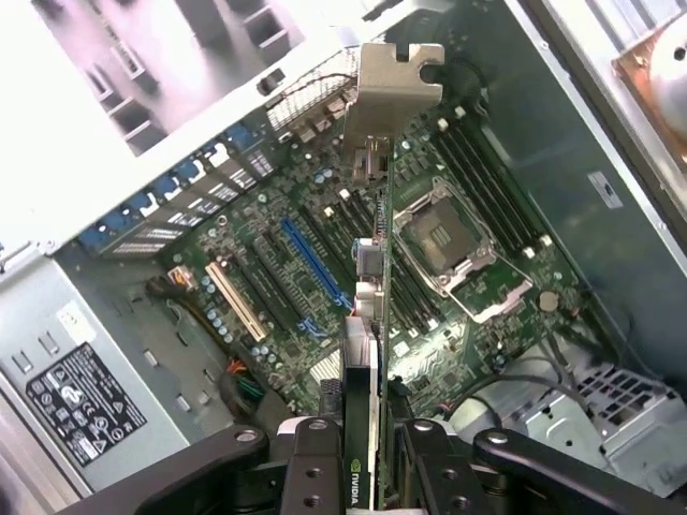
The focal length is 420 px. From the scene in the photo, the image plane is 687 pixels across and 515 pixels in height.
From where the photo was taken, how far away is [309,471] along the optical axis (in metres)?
0.084

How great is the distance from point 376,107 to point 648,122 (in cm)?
46.3

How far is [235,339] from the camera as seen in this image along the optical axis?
407 millimetres

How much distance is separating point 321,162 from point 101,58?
0.241m

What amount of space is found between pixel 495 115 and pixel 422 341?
221mm

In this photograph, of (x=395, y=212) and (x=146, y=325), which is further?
(x=395, y=212)

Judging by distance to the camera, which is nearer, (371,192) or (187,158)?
(187,158)

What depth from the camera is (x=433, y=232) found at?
1.349 ft

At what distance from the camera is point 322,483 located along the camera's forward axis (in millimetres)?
80

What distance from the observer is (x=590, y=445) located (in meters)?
0.339

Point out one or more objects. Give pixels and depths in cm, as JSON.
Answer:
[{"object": "pale metal bracket", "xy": [396, 81], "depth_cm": 10.7}]

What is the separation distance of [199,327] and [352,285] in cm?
15.0

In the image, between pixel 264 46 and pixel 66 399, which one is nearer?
pixel 66 399

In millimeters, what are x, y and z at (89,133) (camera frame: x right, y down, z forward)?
(-253, -129, 418)

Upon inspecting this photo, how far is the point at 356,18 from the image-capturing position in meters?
0.272

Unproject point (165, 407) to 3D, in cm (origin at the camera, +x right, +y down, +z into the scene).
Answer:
(-11.3, 9.2, 26.8)

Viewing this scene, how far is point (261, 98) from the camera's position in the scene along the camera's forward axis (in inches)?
10.14

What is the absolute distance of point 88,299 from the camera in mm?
266
